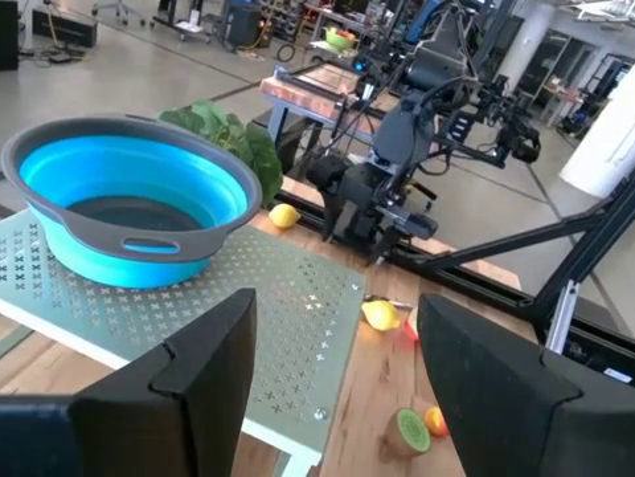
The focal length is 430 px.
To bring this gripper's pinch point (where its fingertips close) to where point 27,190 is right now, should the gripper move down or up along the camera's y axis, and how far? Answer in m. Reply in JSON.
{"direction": "up", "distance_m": 0.052}

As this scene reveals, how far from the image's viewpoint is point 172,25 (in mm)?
5135

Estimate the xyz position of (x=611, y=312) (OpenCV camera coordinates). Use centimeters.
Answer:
(184.7, 46.2, 275.2)

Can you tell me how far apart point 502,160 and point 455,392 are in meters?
1.828

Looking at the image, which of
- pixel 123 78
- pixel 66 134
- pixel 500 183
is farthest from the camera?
pixel 500 183

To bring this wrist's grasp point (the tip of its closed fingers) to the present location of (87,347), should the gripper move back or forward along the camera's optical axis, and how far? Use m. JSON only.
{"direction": "forward", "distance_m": 0.177}

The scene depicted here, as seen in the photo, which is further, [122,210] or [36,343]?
[36,343]

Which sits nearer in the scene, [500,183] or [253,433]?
[253,433]

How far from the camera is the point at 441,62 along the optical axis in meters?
0.516

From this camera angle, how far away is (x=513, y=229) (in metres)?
3.277

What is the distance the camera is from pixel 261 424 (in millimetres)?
279

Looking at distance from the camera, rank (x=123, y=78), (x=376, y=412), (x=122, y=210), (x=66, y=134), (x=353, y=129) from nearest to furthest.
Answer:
(x=66, y=134) → (x=122, y=210) → (x=376, y=412) → (x=353, y=129) → (x=123, y=78)

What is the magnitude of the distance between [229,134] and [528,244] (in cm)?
54.0

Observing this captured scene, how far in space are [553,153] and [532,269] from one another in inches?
109.12

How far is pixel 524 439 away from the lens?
6.6 centimetres

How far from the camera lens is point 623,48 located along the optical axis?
4337mm

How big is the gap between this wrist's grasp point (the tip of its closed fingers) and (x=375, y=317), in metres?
0.537

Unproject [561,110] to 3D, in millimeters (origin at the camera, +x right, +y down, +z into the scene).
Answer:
(2651, -1389, 4764)

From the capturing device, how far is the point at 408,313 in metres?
0.706

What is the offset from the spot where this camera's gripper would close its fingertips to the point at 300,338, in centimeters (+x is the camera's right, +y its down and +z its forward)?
(-1.9, 6.4, 24.8)

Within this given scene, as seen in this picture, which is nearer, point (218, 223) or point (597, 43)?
point (218, 223)

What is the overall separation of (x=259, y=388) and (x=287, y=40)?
5.222 m

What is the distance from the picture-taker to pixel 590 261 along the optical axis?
0.736 m

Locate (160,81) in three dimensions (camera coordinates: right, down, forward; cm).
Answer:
(-142.7, -142.4, 382.5)

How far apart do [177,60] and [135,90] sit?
4.330 feet

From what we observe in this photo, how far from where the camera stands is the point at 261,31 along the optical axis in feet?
16.162

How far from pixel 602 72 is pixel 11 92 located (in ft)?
17.370
